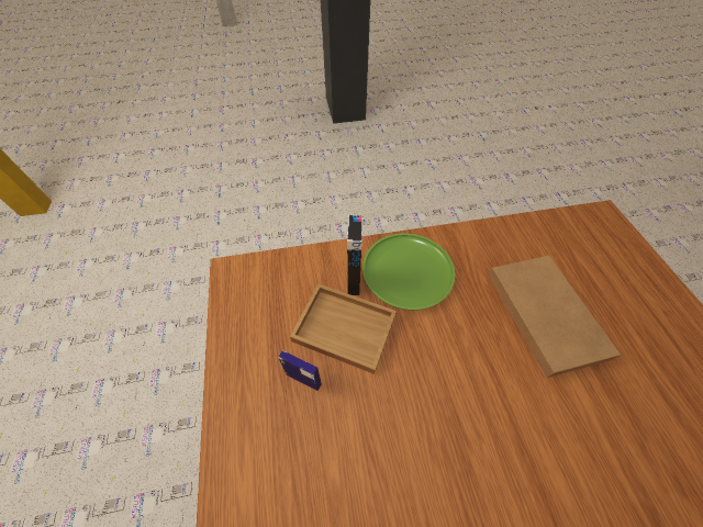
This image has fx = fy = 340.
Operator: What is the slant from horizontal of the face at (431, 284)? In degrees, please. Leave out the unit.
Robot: 0
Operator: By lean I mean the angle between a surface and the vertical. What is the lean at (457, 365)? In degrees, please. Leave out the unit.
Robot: 90
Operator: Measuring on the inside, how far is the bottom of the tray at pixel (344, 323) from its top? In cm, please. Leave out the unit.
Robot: 1.4
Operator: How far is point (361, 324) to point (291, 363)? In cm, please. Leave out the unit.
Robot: 14.7
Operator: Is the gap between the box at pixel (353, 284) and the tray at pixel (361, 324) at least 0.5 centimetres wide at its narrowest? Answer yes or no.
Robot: yes
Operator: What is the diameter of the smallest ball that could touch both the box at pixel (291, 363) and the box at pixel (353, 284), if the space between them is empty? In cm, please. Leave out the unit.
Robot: 15.1
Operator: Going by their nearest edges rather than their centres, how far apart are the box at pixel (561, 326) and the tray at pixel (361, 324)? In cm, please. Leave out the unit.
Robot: 18.6
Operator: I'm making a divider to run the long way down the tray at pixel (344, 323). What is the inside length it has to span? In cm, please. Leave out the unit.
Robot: 12.6
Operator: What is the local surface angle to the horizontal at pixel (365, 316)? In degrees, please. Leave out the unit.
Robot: 0
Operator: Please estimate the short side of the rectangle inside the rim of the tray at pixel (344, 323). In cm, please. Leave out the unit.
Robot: 9.1
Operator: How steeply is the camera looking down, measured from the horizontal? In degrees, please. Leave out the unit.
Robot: 55
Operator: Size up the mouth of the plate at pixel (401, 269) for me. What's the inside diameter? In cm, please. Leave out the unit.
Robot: 15.3
